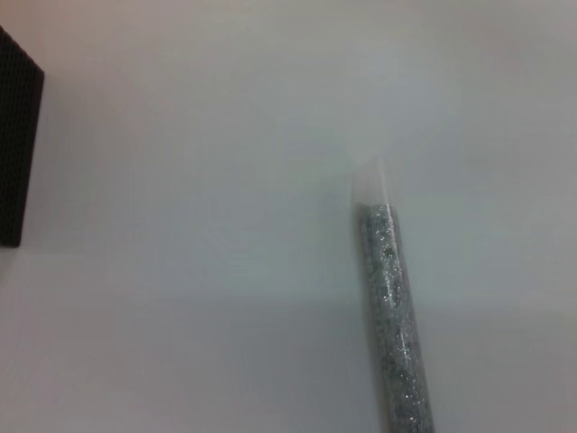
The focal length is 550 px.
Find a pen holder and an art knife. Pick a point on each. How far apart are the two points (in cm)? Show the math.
Pen holder: pixel (18, 153), depth ≈ 20.3 cm
Art knife: pixel (389, 311), depth ≈ 19.8 cm
Difference in the image plane ≈ 14.7 cm
Depth difference = 20.3 - 19.8 = 0.5 cm
Distance = sqrt(difference in the image plane^2 + depth difference^2) = sqrt(14.7^2 + 0.5^2) = 14.7 cm
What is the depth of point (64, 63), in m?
0.220
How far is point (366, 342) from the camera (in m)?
0.196
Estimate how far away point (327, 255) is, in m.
0.202
